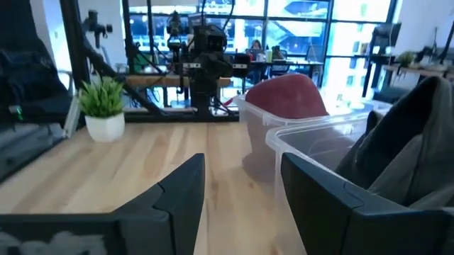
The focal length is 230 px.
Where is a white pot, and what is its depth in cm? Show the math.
Pixel: (106, 128)
Opposite edges: (104, 118), (107, 142)
Size in pixels = √((107 - 104)² + (142 - 118)²) = 24 px
Physical size ≈ 6.4 cm
Distance = focal length × physical size / size in pixels = 230 × 6.4 / 24 = 61.3 cm
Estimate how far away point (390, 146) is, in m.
0.198
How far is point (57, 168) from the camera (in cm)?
47.0
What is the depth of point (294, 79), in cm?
40.4
